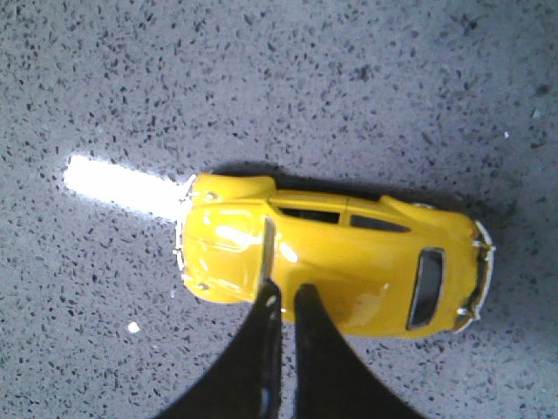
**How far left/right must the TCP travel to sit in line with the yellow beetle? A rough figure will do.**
right: 3 cm

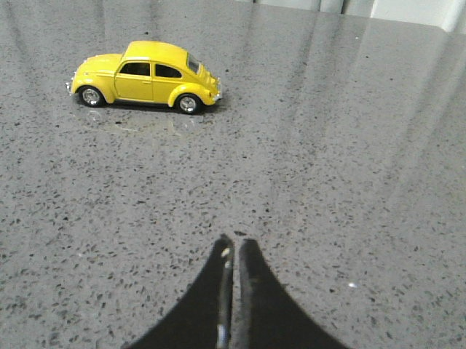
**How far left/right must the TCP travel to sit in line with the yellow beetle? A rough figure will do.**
left: 5 cm

